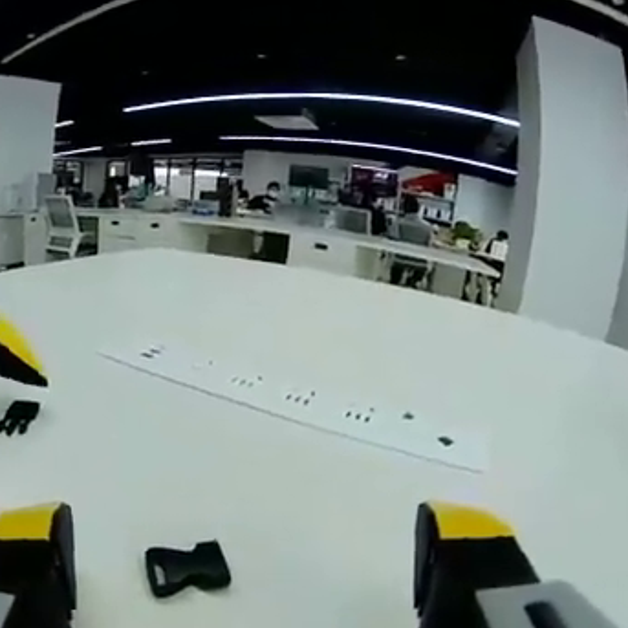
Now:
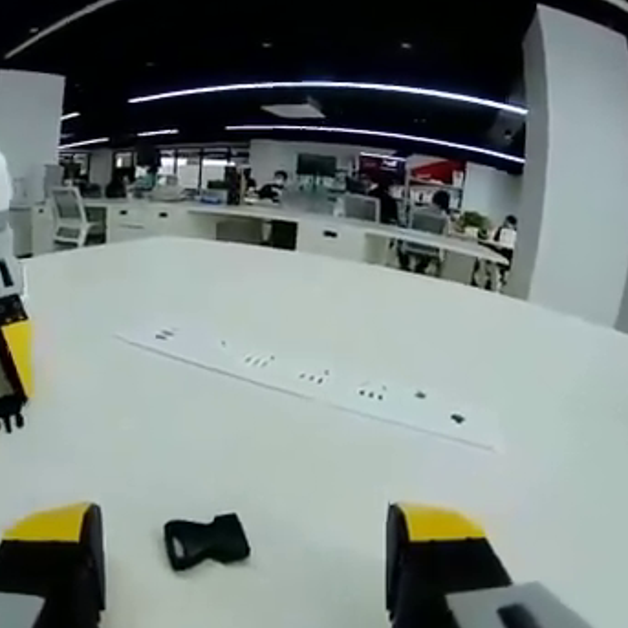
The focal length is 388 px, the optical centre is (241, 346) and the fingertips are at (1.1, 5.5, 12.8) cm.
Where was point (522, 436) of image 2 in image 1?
[511, 458]
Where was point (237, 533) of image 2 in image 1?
[219, 560]
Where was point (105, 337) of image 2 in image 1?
[91, 355]
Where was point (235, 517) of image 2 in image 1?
[216, 544]
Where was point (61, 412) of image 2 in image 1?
[44, 433]
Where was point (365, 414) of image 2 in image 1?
[352, 437]
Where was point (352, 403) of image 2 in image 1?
[338, 426]
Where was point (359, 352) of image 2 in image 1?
[345, 372]
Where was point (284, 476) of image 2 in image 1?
[268, 502]
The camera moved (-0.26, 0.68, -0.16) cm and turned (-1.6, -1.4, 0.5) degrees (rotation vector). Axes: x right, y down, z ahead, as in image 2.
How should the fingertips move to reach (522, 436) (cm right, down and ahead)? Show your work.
Match in image 1: (511, 458)
Lens distortion: too large to triangulate
Depth by eye ≈ 19.8 cm
Right of the camera ≈ 18.2 cm
Down from the camera ≈ 5.9 cm
From the fingertips = (right, down, depth) - fingertips = (18.2, 5.9, 19.8) - (1.1, 5.5, 12.8) = (17.1, 0.4, 7.0) cm
Would the fingertips close on that exact spot? no
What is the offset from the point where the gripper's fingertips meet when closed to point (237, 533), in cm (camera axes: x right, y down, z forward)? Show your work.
Match in image 1: (219, 560)
Lens distortion: too large to triangulate
Depth by eye ≈ 12.9 cm
Right of the camera ≈ -0.1 cm
Down from the camera ≈ 6.8 cm
From the fingertips = (right, down, depth) - fingertips = (-0.1, 6.8, 12.9) - (1.1, 5.5, 12.8) = (-1.2, 1.3, 0.1) cm
Would the fingertips close on that exact spot? maybe
